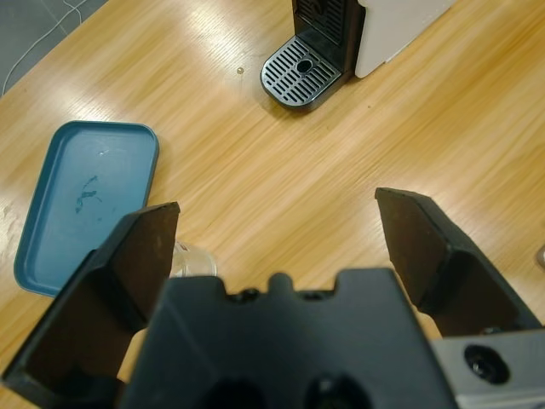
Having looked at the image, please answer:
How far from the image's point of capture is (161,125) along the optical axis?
13.72 inches

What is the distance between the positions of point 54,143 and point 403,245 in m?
0.47

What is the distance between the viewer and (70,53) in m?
0.40

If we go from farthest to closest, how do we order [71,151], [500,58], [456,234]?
[71,151], [500,58], [456,234]

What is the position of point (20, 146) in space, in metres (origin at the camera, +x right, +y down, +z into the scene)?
(-0.397, -0.115, 0.377)

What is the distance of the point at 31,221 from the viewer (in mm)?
345

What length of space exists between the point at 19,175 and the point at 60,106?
0.12m

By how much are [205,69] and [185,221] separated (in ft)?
0.71

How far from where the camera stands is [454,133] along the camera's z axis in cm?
29.1

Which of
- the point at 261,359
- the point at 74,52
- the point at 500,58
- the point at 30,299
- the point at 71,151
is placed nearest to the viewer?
the point at 261,359

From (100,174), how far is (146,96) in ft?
0.42

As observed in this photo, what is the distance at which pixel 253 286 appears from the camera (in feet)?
0.96

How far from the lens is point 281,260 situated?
292 mm

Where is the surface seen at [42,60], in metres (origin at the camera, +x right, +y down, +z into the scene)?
(-0.393, -0.266, 0.403)

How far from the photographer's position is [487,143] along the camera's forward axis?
0.28 metres

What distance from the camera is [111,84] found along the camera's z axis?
1.224ft

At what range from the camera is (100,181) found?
0.34m

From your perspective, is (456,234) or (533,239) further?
(533,239)

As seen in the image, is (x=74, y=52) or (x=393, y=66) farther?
(x=74, y=52)

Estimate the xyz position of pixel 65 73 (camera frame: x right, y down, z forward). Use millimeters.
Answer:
(-337, -233, 390)

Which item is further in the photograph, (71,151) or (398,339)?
(71,151)

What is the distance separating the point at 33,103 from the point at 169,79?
23.6cm

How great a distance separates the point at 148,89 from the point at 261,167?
0.21 meters
